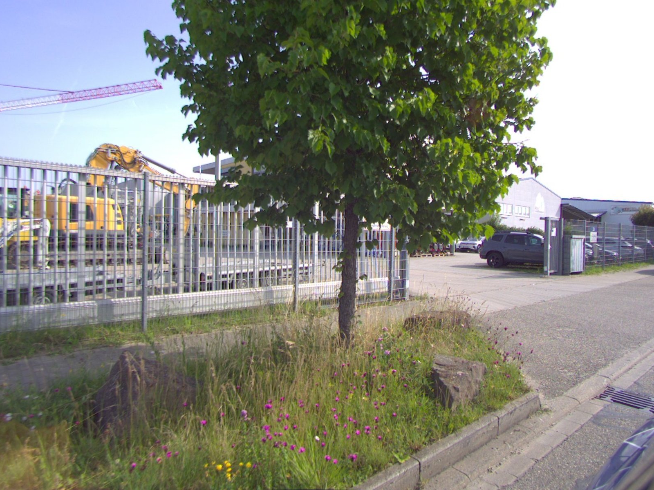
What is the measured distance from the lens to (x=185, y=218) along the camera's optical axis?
5.78 m

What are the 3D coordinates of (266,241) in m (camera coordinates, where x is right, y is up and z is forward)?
(-1.04, 0.06, 6.90)

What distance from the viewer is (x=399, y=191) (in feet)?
9.49

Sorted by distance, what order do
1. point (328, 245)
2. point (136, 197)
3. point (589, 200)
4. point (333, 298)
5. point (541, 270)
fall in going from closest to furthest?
point (136, 197)
point (328, 245)
point (333, 298)
point (541, 270)
point (589, 200)

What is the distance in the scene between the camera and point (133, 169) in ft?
17.8

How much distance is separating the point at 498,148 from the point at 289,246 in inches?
168

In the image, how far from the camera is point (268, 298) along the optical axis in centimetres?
687

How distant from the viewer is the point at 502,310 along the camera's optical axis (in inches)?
310

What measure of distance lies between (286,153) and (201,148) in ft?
3.87

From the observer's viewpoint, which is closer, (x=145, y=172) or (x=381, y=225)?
(x=381, y=225)

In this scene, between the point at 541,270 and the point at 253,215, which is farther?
the point at 541,270

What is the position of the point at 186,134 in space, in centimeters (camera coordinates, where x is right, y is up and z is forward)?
(-118, 90, 336)

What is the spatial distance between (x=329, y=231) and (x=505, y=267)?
55.6 feet

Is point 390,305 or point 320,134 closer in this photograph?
point 320,134

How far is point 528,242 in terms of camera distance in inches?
722

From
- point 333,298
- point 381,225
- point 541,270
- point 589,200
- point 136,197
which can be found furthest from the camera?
point 589,200

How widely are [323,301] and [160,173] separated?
158 inches

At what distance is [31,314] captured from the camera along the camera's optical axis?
463cm

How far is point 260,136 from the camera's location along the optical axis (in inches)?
105

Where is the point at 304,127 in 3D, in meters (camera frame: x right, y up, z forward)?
(-0.15, 0.74, 2.64)

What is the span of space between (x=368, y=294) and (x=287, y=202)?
622 centimetres

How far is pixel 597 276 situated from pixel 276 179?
1585cm

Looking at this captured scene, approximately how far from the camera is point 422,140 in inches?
130
